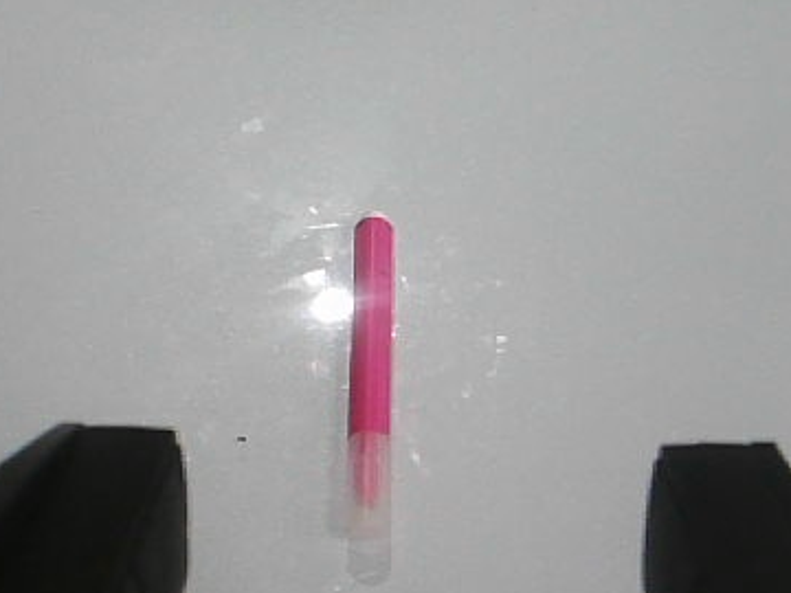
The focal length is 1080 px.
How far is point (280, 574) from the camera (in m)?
0.369
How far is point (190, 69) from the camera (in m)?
0.489
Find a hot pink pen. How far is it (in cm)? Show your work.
Location: (374, 255)
Edge pixels: (367, 537), (374, 214)
Span in pixels = √((374 − 367)² + (537 − 214)²) = 323 px
True span ≈ 12.8 cm
Distance = focal length × true span / span in pixels = 1080 × 12.8 / 323 = 42.8 cm
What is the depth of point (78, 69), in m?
0.488
